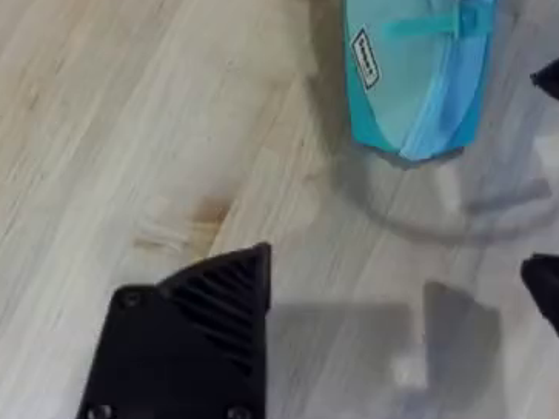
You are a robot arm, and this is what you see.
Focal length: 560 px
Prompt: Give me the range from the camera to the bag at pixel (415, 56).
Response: 0.300 metres

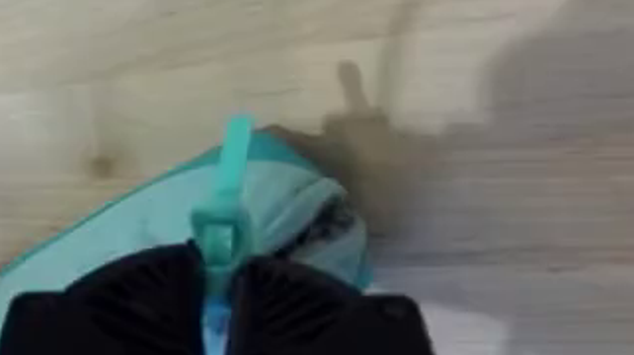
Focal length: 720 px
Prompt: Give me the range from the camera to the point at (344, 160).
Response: 0.294 metres

